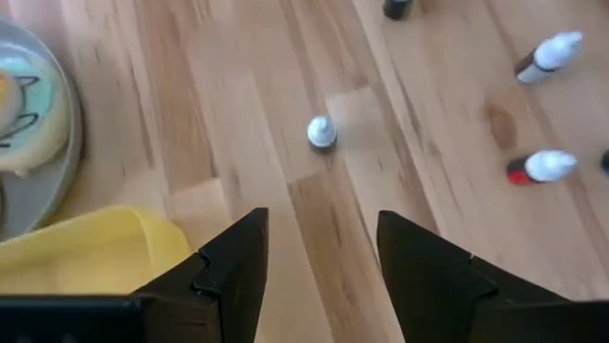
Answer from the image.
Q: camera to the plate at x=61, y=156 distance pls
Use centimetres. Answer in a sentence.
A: The z-distance from the camera to the plate at x=61, y=156 is 25.1 cm.
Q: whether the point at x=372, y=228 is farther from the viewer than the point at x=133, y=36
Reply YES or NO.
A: NO
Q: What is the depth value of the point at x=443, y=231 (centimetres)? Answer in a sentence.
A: The photo places the point at x=443, y=231 at a depth of 23.0 cm.
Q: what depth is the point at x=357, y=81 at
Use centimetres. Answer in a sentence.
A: The distance between the lens and the point at x=357, y=81 is 25.0 cm.
